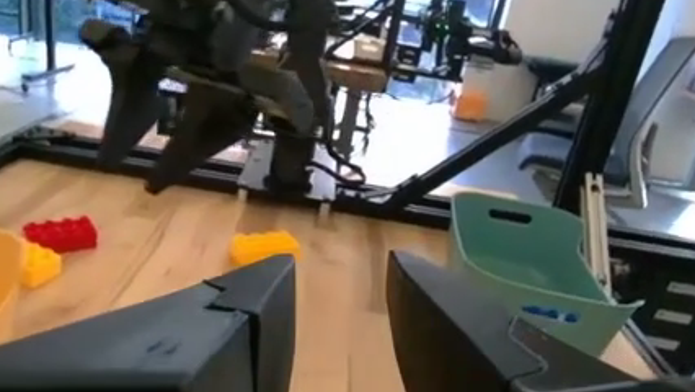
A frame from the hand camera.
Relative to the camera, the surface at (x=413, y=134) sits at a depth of 4025 mm.
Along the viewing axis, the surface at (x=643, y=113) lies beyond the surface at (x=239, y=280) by 2077 mm.
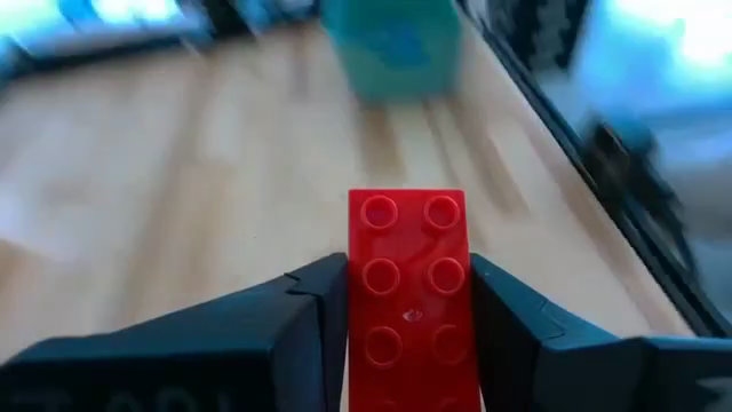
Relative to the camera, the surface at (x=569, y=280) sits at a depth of 250 mm.
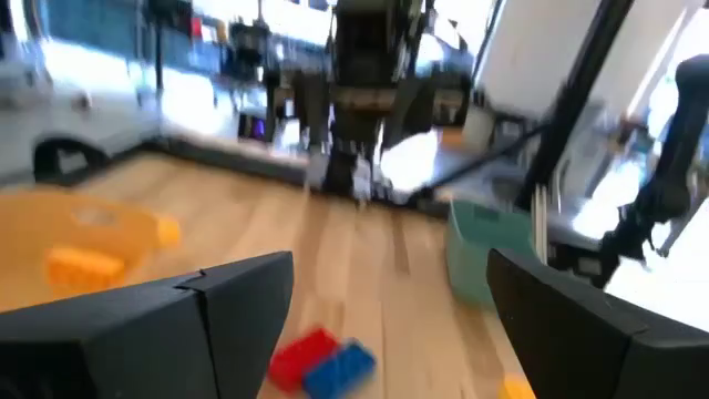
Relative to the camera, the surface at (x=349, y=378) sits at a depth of 305 mm.
